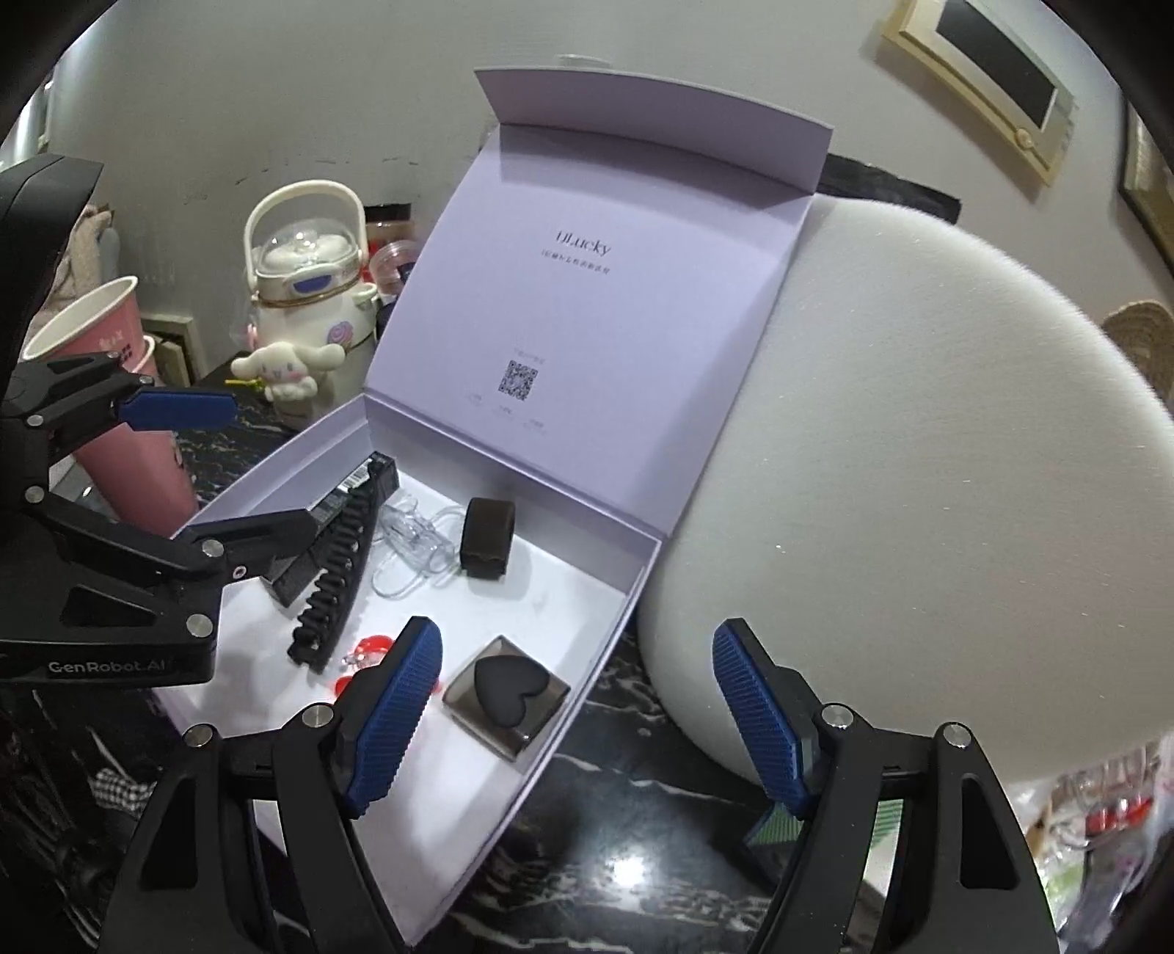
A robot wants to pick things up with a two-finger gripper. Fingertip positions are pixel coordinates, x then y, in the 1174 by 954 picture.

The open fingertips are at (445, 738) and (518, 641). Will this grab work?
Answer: Yes

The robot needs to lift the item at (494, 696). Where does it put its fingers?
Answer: [[465, 762], [539, 652]]

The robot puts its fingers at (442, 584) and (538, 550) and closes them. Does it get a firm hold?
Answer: No

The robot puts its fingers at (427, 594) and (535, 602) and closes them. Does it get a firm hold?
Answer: No

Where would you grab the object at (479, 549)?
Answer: [[447, 547], [528, 558]]

